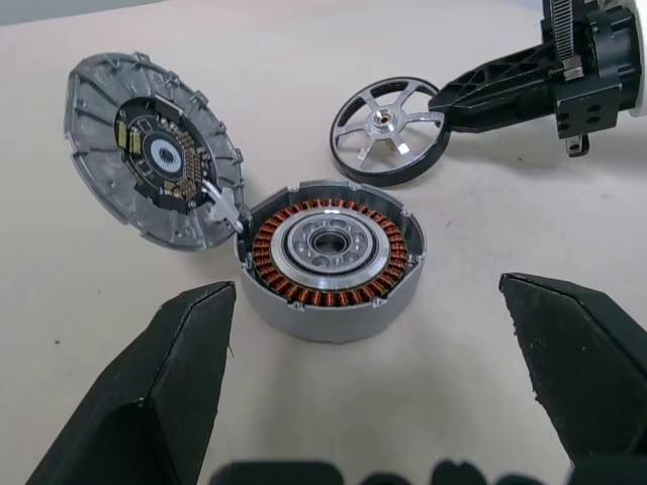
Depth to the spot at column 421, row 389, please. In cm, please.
Close to 15.8 cm.
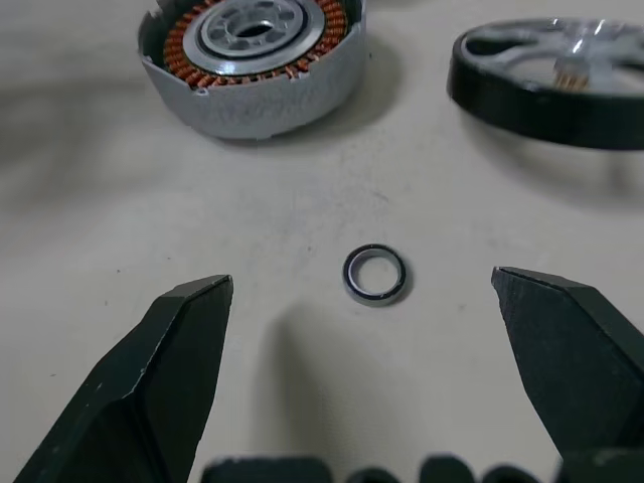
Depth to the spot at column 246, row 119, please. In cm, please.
Close to 14.9 cm.
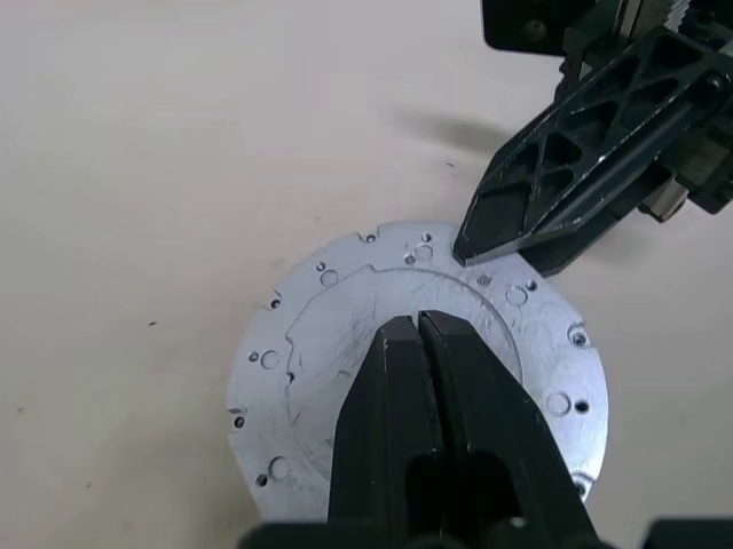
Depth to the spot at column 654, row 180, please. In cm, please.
Close to 12.7 cm.
